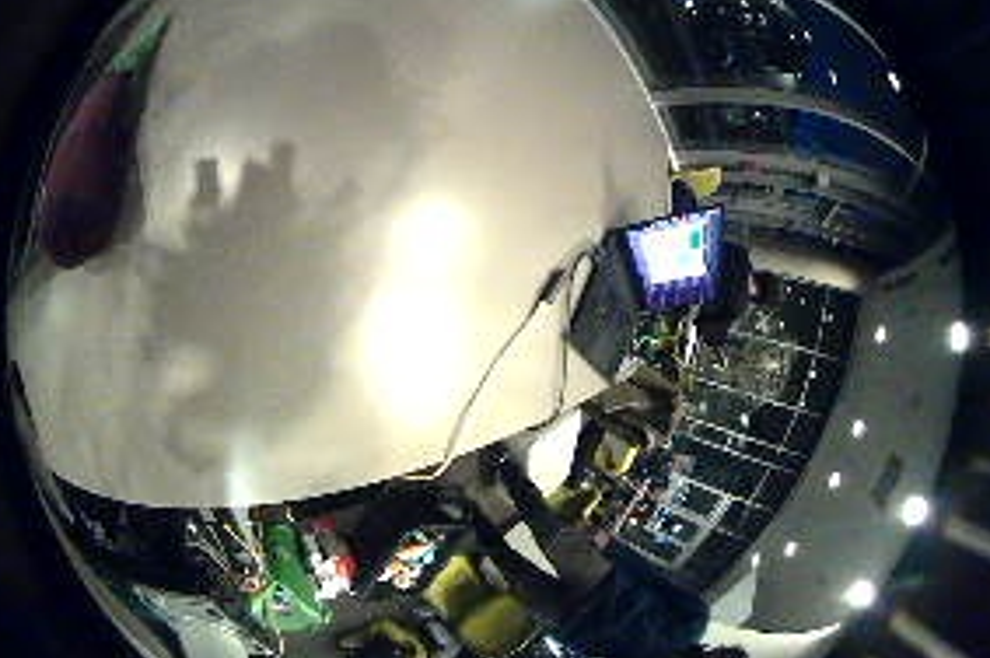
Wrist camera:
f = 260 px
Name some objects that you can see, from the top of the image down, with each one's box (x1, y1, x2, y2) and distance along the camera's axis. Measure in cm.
- yellow chair: [675, 168, 724, 200]; 154.3 cm
- yellow chair: [595, 434, 640, 476]; 277.0 cm
- yellow chair: [546, 486, 602, 525]; 221.7 cm

